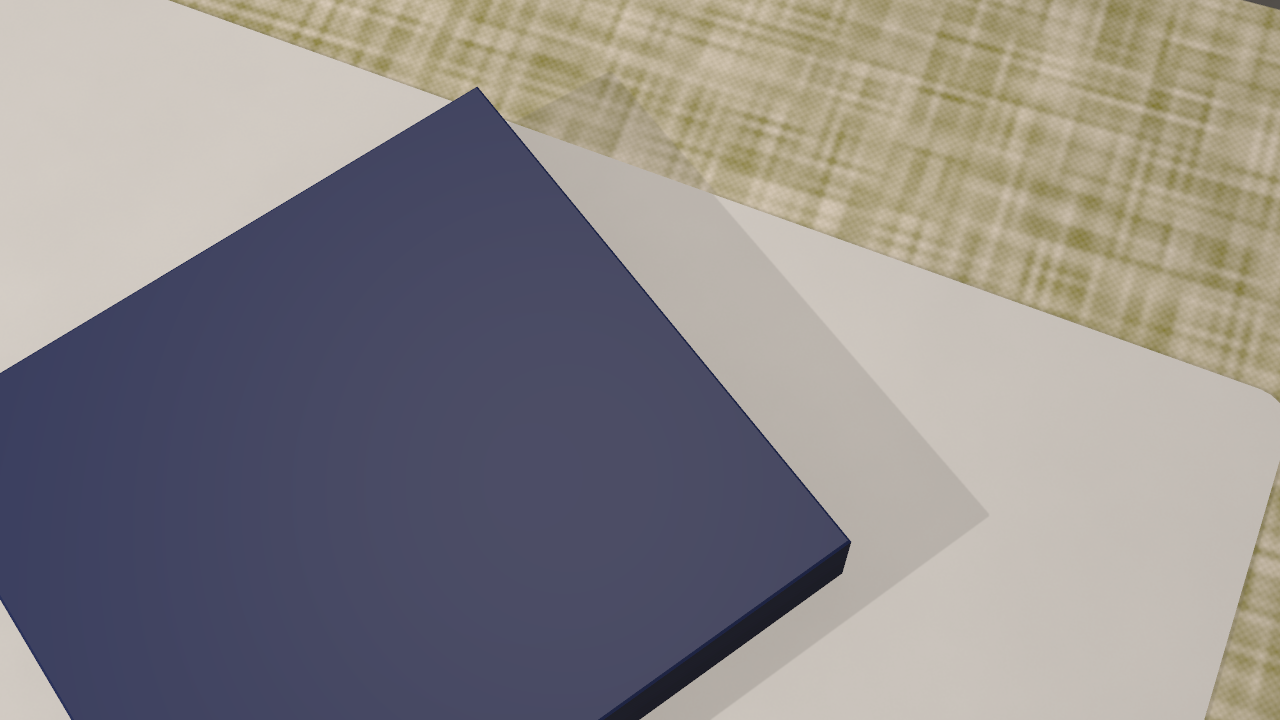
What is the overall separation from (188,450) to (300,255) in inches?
2.91

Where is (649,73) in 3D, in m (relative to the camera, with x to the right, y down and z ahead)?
(0.003, -0.104, 0.639)

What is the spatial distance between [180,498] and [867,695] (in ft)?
0.715

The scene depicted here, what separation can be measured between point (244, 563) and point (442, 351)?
0.089 meters

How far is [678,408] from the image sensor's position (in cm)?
54.7

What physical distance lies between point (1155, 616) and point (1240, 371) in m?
0.093

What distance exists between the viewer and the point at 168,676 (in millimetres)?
513

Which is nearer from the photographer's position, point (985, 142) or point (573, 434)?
point (573, 434)

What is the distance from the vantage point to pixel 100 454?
543 millimetres

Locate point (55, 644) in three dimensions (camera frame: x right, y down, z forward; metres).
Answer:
(-0.171, 0.083, 0.518)

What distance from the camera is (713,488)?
0.536 metres

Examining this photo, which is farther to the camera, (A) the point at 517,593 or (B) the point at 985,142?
(B) the point at 985,142

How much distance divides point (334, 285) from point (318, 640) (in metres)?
0.117

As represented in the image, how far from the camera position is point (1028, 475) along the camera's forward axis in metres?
0.570

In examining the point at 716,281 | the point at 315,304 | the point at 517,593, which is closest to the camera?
the point at 517,593

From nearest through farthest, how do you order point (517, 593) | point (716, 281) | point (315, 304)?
point (517, 593)
point (315, 304)
point (716, 281)

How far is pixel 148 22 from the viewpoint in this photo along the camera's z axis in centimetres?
65.0

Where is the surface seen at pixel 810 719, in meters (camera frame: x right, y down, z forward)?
(0.052, 0.109, 0.537)

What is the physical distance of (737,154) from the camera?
62.4cm

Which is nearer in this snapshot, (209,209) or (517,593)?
(517,593)

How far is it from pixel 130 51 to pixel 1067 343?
0.350 meters

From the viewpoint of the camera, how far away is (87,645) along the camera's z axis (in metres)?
0.518

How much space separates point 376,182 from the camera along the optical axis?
0.583 m
